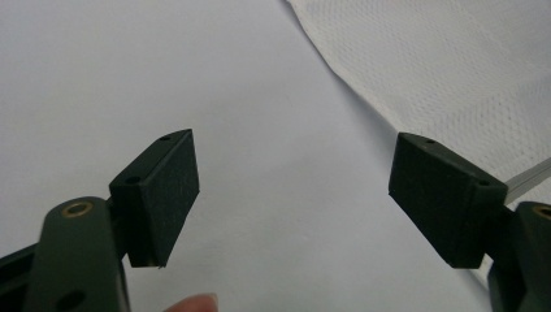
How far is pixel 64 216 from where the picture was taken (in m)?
0.066

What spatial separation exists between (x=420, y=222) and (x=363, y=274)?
0.081m

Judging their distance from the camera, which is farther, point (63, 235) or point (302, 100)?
point (302, 100)

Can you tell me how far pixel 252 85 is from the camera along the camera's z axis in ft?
0.696

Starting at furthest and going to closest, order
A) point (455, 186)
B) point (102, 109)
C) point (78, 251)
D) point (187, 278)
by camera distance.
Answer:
point (102, 109)
point (187, 278)
point (455, 186)
point (78, 251)

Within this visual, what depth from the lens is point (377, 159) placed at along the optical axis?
0.645ft

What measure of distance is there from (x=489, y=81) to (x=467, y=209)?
24.8cm

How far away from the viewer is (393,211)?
0.586ft

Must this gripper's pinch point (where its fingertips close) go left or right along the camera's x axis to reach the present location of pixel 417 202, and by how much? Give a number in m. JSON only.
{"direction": "right", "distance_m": 0.036}

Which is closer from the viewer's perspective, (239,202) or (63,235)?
(63,235)

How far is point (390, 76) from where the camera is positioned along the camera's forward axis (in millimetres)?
240

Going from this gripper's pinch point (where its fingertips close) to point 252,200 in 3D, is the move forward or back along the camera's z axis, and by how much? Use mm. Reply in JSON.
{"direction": "forward", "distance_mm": 57}

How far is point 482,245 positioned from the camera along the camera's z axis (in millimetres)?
76

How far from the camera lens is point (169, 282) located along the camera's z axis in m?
0.142

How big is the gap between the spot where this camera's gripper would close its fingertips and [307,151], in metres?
0.081

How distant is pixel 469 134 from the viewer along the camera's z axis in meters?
0.220

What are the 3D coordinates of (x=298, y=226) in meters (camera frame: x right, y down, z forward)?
(0.013, 0.041, 0.165)

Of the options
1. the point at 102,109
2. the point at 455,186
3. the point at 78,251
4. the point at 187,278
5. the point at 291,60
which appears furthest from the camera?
the point at 291,60

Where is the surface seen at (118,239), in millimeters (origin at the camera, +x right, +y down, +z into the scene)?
(-39, 21, 70)

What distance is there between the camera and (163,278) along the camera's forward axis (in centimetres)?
14.2

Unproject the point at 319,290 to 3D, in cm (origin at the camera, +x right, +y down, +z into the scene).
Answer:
(2.3, 7.2, 15.0)

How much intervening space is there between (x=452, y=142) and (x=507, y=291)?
0.575 ft

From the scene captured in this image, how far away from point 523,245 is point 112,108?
0.686 ft

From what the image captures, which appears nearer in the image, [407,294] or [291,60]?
[407,294]

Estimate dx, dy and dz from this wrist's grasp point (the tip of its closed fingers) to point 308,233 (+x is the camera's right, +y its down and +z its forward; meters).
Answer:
(0.009, 0.043, 0.053)

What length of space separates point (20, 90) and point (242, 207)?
0.161 metres

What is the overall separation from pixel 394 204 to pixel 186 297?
0.438ft
